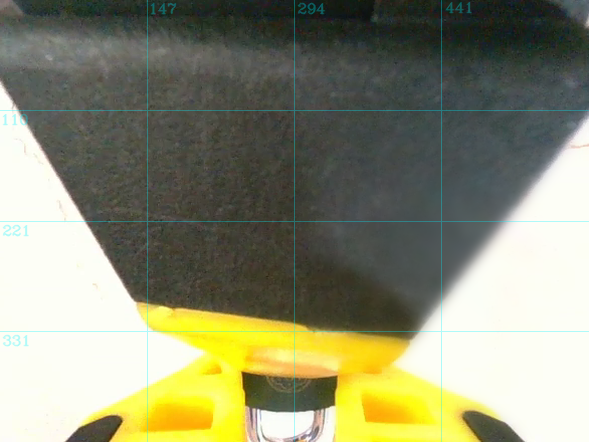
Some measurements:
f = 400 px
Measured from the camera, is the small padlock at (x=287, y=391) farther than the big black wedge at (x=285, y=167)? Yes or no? yes
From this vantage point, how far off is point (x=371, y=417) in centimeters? approximately 7.1 cm
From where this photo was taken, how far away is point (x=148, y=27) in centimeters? approximately 3.6 cm
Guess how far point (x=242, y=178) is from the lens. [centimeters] approximately 4.0 cm
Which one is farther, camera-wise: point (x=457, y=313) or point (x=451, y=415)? point (x=457, y=313)
